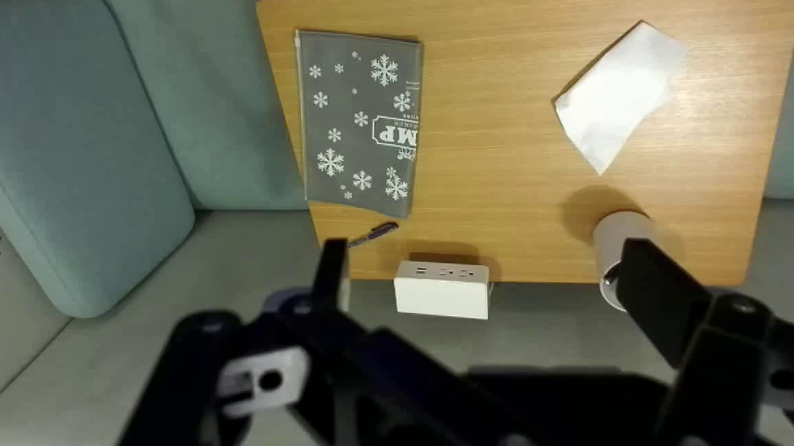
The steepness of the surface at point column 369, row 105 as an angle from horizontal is 4 degrees.
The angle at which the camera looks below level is 55 degrees.
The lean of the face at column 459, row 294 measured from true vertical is 89 degrees.
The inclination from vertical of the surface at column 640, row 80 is 90 degrees.
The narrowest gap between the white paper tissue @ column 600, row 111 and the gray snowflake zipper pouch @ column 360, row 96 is 18cm.
